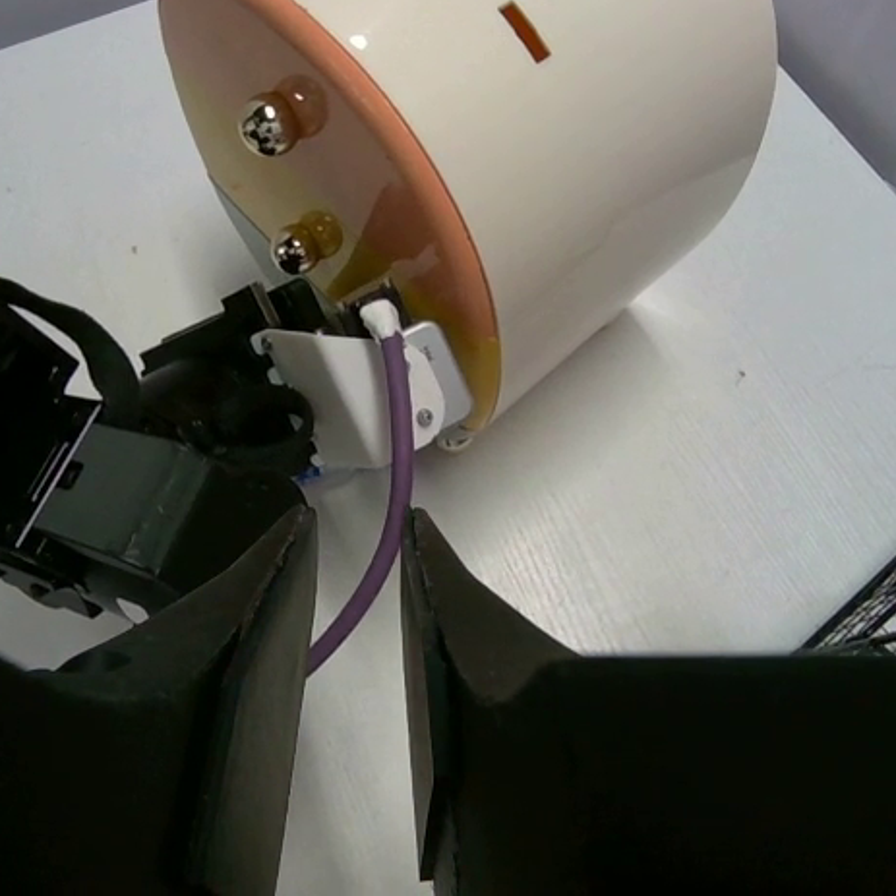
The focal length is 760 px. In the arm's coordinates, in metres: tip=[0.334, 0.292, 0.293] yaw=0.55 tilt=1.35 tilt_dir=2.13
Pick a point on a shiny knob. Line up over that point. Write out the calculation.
Shiny knob: pixel (269, 130)
Spot straight below the gripper: (402, 707)
Error right in the image ~ -0.039 m
Error up in the image ~ 0.167 m
Image right, in the arm's axes = (cos(yaw), sin(yaw)) = (cos(0.55), sin(0.55)) = (0.853, 0.523)
Image up, in the arm's axes = (-sin(yaw), cos(yaw)) = (-0.523, 0.853)
Move = error right * image right + error up * image up = -0.039 * (0.853, 0.523) + 0.167 * (-0.523, 0.853) = (-0.121, 0.122) m
Target = tip + move = (0.334, 0.292) + (-0.121, 0.122) = (0.213, 0.414) m
Length of the move = sqrt((-0.121)**2 + 0.122**2) = 0.172 m
Lined up before the move (within 0.02 m)? 0.172 >= 0.02, so no
